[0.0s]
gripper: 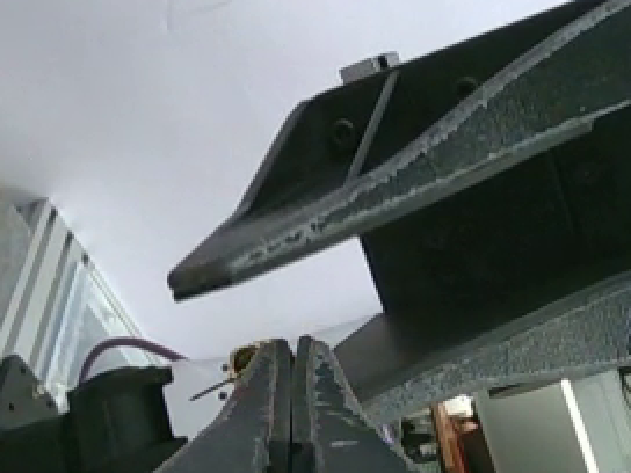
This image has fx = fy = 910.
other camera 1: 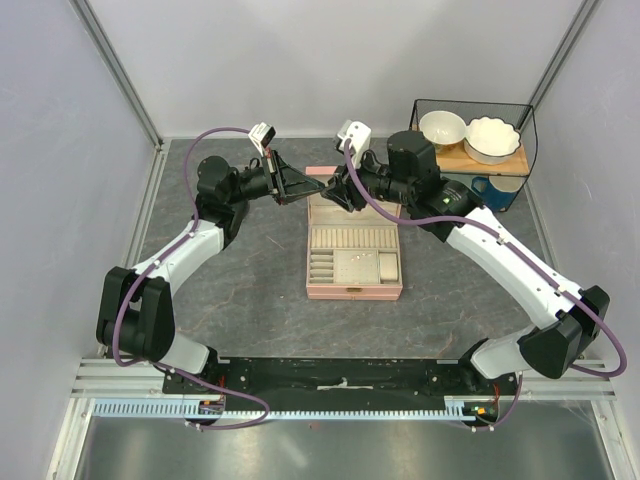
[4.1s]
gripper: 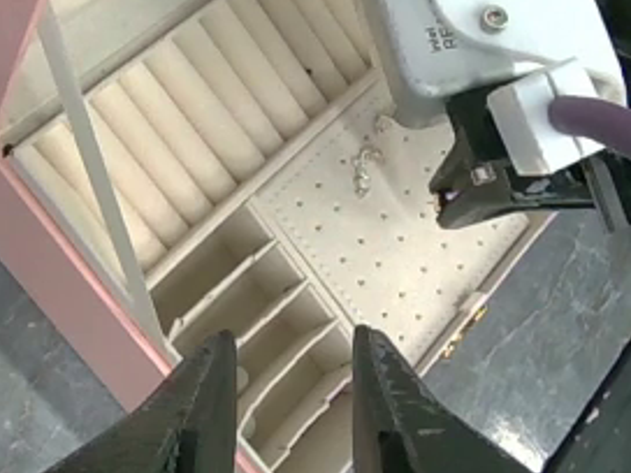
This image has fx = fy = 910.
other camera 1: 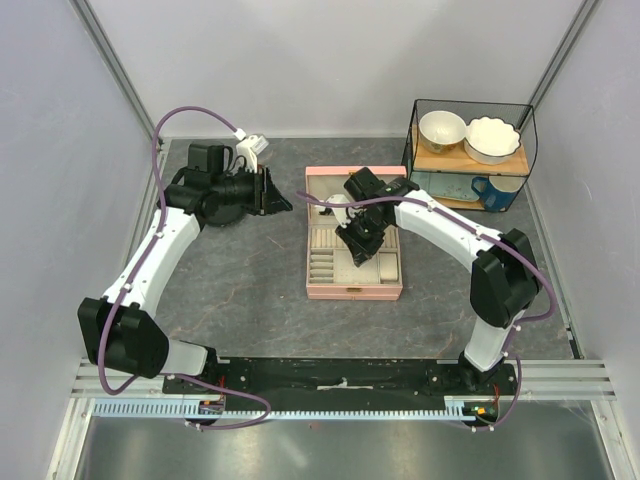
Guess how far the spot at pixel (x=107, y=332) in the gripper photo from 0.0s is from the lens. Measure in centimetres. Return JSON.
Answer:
{"result_cm": 89.5}
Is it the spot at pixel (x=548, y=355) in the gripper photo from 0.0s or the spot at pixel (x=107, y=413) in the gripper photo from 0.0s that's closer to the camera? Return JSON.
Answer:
{"result": "spot at pixel (x=548, y=355) in the gripper photo from 0.0s"}
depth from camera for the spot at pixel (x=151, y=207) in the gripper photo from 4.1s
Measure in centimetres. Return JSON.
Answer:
{"result_cm": 32.4}
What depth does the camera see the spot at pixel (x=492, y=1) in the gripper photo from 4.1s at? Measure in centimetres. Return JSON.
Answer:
{"result_cm": 19.0}
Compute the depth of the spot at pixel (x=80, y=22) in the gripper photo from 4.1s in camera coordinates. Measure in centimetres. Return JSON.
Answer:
{"result_cm": 30.0}
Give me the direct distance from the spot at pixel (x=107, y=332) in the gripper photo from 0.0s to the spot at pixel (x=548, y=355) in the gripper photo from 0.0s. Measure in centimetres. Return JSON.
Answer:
{"result_cm": 77.0}
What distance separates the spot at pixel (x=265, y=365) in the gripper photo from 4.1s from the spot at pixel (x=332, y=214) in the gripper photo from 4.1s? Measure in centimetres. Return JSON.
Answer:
{"result_cm": 6.4}
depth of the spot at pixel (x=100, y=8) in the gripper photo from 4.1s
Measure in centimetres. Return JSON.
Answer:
{"result_cm": 30.6}
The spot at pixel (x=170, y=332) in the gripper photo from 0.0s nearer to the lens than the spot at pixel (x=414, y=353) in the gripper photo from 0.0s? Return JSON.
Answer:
{"result": false}
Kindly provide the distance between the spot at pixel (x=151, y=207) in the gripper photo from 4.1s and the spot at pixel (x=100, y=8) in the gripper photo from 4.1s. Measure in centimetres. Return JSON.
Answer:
{"result_cm": 7.1}
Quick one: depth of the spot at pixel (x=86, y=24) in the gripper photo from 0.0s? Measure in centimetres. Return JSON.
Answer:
{"result_cm": 76.3}
